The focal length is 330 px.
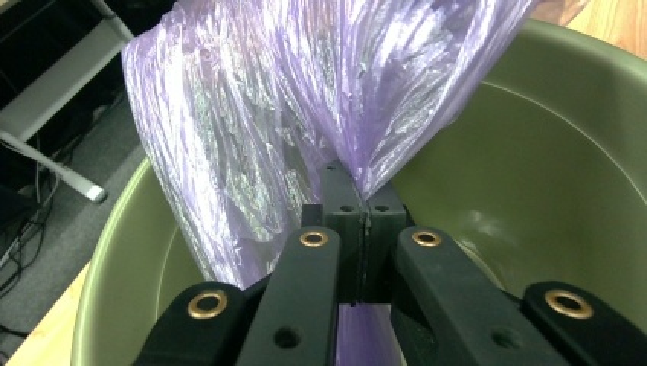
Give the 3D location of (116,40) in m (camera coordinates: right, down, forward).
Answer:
(-1.084, -0.749, 1.722)

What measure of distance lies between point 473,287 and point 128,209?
141 millimetres

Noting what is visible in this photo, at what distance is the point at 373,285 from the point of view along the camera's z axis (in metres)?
0.09

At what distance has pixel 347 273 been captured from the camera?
8.3 centimetres

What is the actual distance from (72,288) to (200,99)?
0.40 metres

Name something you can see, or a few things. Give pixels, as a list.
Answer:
- bag (290, 99)

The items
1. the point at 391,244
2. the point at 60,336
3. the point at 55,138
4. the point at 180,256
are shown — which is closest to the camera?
the point at 391,244

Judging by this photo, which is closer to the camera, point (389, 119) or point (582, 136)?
point (389, 119)

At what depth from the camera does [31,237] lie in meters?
1.48

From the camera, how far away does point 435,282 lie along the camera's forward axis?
5.9 cm

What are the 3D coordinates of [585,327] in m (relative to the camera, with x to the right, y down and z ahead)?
(0.040, 0.022, 0.050)

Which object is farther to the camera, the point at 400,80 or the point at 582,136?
the point at 582,136

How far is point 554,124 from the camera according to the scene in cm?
14.2

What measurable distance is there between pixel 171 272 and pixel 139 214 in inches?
1.26

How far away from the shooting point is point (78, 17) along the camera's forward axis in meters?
1.62

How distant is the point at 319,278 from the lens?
6.2cm

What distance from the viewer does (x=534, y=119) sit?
14.9 centimetres

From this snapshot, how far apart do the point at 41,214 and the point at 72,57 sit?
77.2 centimetres
